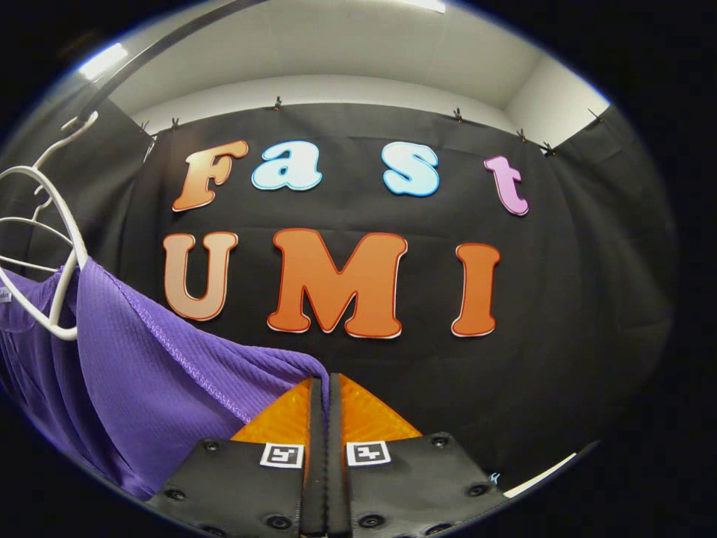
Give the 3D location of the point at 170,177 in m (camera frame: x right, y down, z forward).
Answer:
(-0.728, -0.432, 0.670)

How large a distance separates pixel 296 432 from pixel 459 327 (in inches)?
25.36

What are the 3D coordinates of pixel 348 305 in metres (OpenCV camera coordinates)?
(-0.024, 0.107, 0.607)

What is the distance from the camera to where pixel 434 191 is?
70.4cm

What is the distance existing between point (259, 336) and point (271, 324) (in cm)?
5.8

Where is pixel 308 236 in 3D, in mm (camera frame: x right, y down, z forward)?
(-132, -100, 630)

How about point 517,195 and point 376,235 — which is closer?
point 376,235

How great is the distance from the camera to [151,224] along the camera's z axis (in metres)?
0.63

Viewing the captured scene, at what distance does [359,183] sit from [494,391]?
0.89 m

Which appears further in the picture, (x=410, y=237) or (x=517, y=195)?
(x=517, y=195)

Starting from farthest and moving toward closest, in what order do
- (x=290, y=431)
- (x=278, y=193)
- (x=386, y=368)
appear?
(x=278, y=193), (x=386, y=368), (x=290, y=431)

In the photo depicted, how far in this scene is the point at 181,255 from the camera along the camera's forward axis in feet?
2.04

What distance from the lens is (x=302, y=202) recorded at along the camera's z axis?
0.66 m

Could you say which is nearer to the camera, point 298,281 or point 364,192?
point 298,281

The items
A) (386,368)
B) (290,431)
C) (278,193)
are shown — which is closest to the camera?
(290,431)

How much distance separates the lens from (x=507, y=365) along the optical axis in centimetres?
62.3

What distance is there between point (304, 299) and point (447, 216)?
503 mm

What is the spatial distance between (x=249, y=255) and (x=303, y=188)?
282 mm

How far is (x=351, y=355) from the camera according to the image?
1.939 ft

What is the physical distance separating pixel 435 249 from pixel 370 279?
21.4 cm

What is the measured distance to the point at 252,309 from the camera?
598 mm

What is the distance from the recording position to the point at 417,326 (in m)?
0.61

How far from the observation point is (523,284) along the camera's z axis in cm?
67.4
